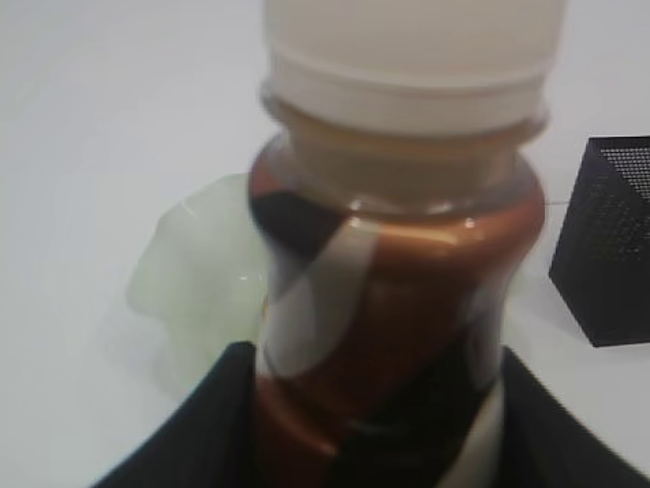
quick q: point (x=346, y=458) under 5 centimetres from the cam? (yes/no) No.
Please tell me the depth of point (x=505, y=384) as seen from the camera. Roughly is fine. 10 centimetres.
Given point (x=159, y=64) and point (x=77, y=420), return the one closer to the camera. Point (x=77, y=420).
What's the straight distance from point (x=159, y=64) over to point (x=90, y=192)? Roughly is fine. 24 centimetres.
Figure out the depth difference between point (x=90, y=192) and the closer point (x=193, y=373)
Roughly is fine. 20 centimetres.
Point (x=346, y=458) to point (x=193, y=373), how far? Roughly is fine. 26 centimetres.
